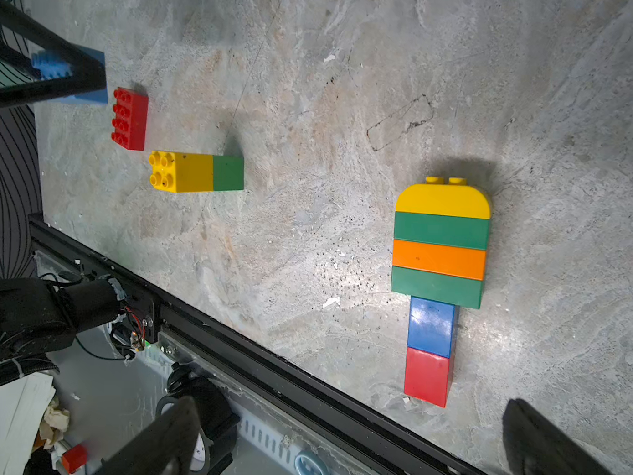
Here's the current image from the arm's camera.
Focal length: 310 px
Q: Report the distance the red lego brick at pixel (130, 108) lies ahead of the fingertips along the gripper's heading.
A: That'd be 13.2 in.
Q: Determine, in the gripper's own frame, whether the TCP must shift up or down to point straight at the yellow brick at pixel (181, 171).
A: It's up.
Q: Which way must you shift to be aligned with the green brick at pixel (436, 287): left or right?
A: Right for the green brick at pixel (436, 287).
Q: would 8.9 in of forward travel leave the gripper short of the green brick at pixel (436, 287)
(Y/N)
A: N
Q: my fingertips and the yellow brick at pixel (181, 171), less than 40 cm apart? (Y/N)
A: Y
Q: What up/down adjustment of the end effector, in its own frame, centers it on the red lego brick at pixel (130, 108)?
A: Move the gripper 2.3 in up.
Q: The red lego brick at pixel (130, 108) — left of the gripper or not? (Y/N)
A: Y
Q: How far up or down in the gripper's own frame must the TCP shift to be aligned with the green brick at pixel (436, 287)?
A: You'd move 1.4 in down.
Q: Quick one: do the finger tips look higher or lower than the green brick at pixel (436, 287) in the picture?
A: The finger tips are lower in the picture.
